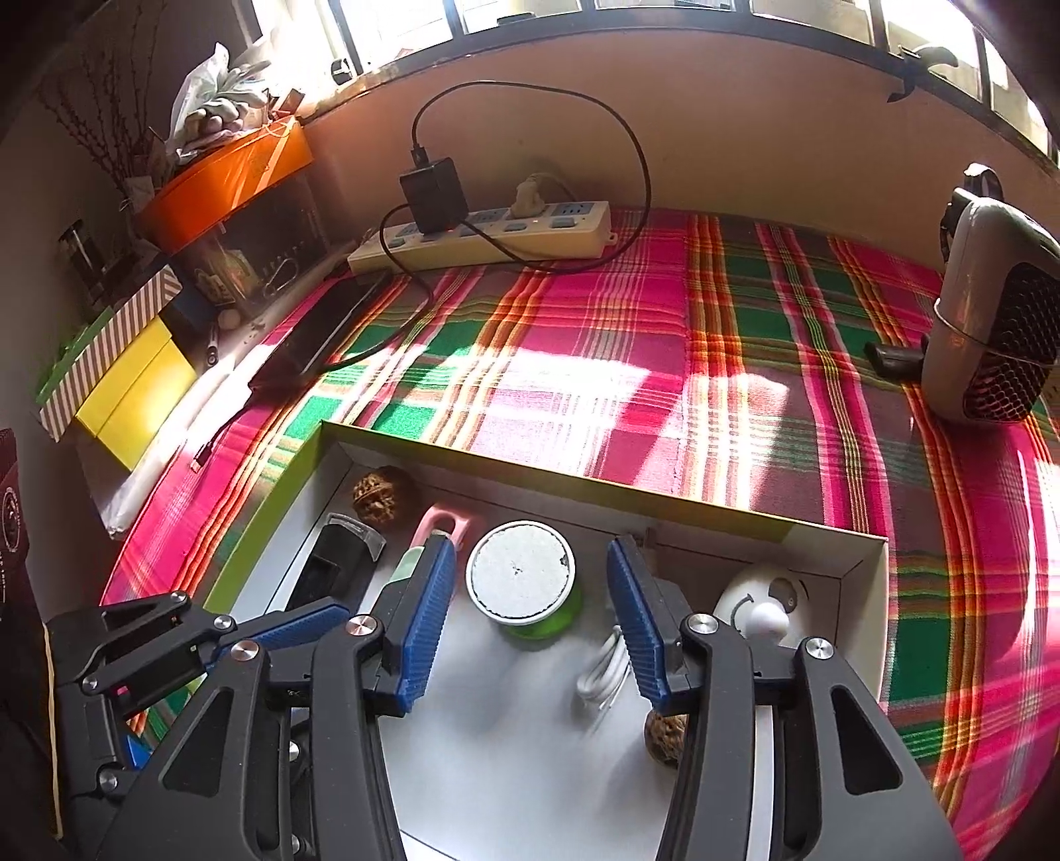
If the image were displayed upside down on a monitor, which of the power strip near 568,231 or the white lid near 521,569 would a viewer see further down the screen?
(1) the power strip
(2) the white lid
(1) the power strip

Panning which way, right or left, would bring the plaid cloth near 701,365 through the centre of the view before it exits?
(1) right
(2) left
(1) right

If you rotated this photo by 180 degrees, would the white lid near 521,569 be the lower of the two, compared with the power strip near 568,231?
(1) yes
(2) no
(2) no

